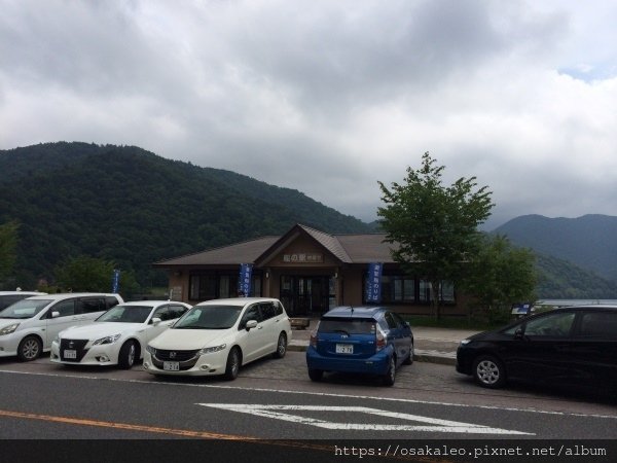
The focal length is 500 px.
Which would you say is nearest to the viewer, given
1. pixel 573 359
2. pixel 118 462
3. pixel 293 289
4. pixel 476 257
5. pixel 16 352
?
pixel 118 462

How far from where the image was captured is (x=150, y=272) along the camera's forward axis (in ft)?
142

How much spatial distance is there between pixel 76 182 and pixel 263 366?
167 feet

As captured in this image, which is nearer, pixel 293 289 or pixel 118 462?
pixel 118 462

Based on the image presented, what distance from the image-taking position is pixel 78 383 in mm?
9070

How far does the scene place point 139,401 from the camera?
7.52 meters

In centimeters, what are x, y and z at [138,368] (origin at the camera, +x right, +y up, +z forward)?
(-375, -303, 1091)

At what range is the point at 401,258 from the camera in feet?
72.4

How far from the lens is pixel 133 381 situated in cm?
938

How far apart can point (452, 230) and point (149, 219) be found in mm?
35107

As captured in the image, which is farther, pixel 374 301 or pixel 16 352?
pixel 374 301

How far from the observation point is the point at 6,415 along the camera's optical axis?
260 inches

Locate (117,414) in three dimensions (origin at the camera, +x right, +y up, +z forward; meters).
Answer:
(-2.58, -2.47, 6.71)

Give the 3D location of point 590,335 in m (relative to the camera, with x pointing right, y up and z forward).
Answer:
(4.68, -1.73, 8.21)

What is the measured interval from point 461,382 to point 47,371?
27.8ft

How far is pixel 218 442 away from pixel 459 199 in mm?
18191

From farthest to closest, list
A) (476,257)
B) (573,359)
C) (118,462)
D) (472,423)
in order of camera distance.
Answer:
(476,257) > (573,359) > (472,423) > (118,462)

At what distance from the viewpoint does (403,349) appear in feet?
34.6

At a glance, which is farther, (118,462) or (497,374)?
(497,374)

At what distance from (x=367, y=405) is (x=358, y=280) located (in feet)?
58.2

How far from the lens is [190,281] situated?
27.8 metres

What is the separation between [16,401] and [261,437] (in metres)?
4.22

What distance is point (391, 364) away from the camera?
9125 millimetres
